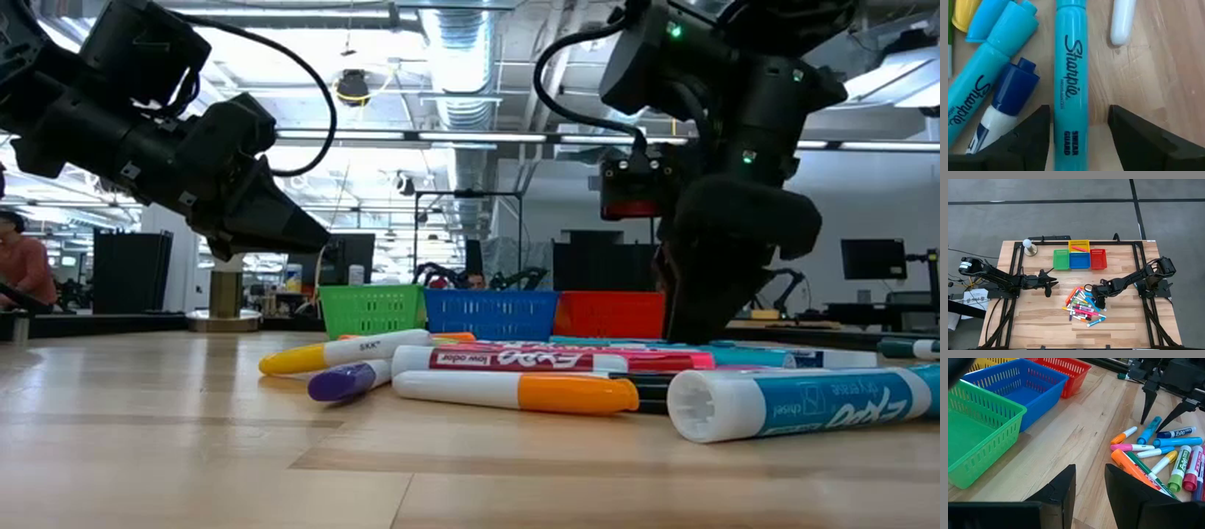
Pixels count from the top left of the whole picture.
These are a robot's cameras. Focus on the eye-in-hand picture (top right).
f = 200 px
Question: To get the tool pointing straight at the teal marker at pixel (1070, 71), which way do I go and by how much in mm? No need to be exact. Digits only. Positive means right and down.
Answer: (-7, -28)

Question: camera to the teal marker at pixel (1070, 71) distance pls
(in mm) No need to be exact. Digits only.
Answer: 88

